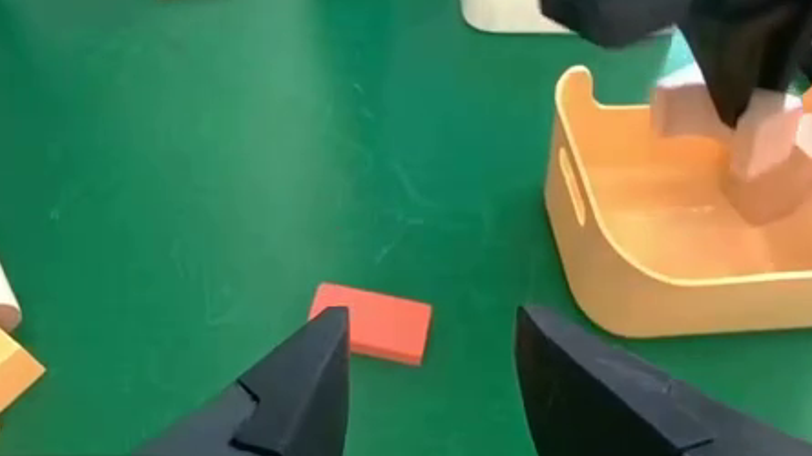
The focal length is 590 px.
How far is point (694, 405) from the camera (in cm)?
6.9
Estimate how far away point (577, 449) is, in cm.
8.4
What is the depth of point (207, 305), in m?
0.315
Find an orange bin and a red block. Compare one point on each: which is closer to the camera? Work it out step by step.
Orange bin: pixel (676, 228), depth ≈ 35.4 cm
Red block: pixel (387, 320), depth ≈ 30.0 cm
Compare the depths: 30.0 < 35.4
Answer: red block
